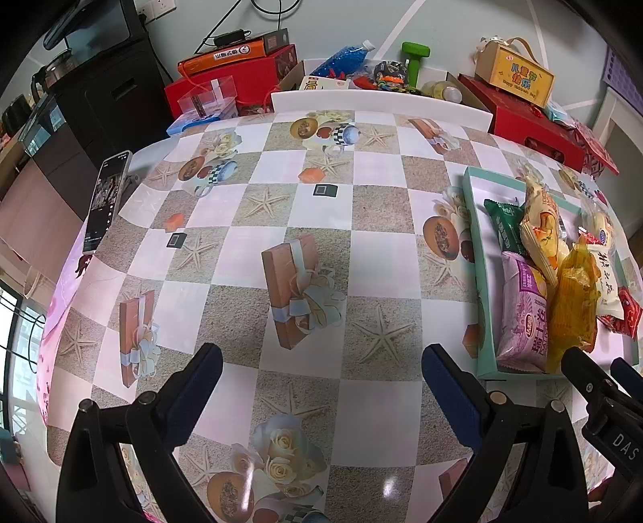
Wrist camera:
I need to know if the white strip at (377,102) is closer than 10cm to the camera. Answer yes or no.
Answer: No
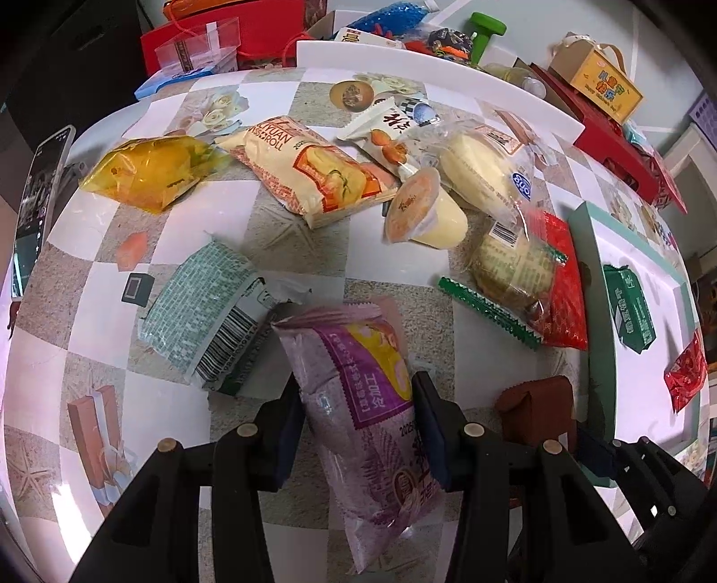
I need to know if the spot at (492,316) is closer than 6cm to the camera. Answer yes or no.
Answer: No
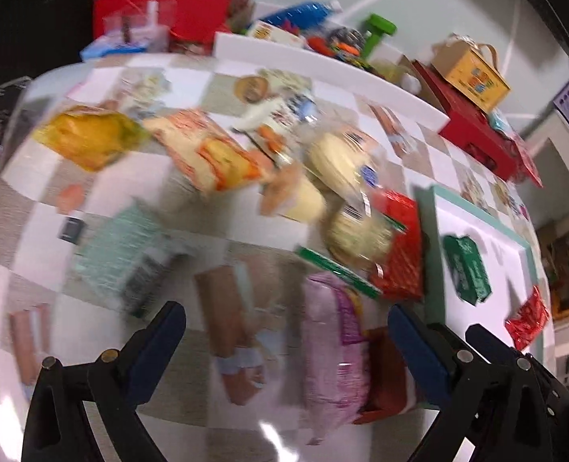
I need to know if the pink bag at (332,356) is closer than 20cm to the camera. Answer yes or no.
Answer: Yes
